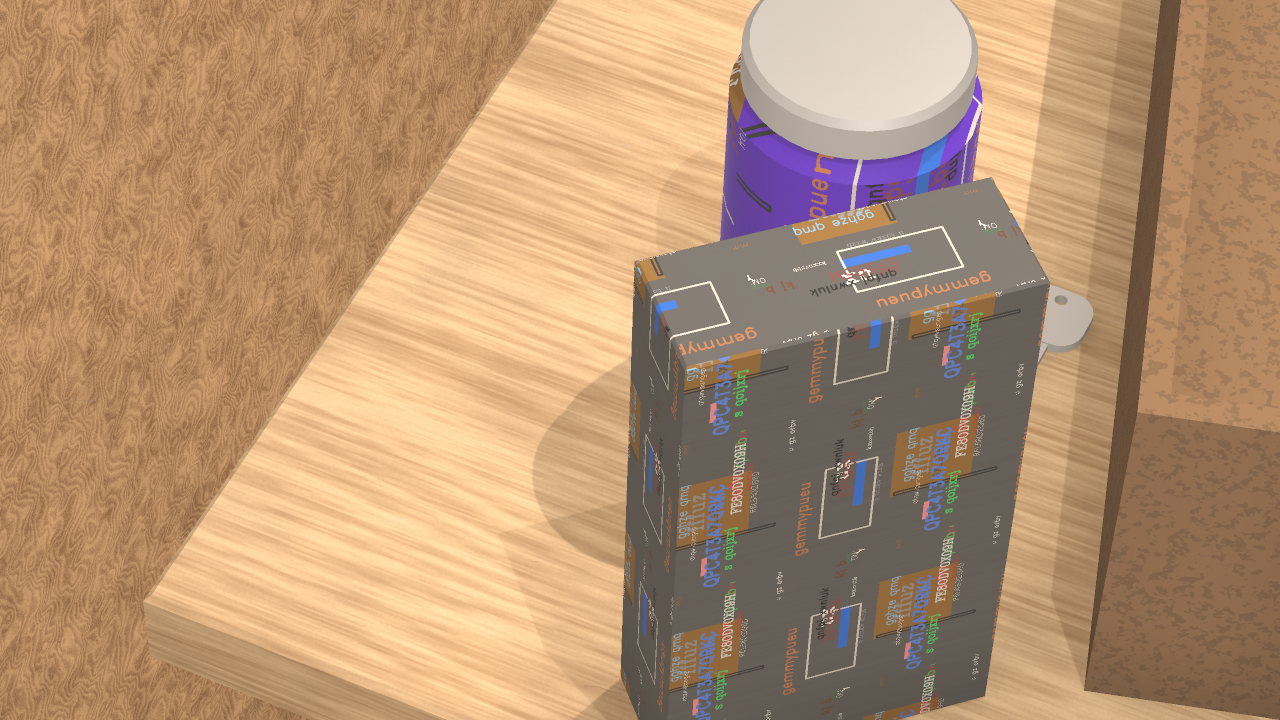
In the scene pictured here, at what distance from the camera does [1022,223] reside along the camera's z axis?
3.808 ft

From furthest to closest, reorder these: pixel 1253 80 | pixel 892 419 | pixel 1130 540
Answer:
1. pixel 1253 80
2. pixel 1130 540
3. pixel 892 419

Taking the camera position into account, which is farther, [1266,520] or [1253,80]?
[1253,80]

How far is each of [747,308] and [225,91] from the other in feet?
1.69

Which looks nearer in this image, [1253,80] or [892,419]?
[892,419]

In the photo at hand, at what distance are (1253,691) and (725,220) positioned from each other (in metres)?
0.20

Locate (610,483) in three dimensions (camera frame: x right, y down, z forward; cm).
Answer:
(-0.9, 3.6, 108.9)

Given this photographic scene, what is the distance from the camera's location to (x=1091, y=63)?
120.8cm

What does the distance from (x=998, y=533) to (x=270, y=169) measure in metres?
0.53

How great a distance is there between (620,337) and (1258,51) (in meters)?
0.24

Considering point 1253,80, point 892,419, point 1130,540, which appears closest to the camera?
point 892,419

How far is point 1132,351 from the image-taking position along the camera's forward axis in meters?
1.04

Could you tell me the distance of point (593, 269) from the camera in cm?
114.4

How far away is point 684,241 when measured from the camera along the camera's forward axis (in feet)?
3.78

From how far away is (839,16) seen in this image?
3.403 feet

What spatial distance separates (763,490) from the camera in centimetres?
93.6

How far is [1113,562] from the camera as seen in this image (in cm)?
100.0

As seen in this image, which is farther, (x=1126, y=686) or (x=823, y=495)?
(x=1126, y=686)

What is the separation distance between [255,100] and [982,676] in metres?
0.48

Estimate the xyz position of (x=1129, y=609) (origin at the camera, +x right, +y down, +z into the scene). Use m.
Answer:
(0.132, 0.067, 1.014)

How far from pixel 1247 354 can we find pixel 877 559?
198mm

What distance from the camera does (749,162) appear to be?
1039 mm

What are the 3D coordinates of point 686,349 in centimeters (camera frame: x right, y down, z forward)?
(1.1, -0.2, 89.4)
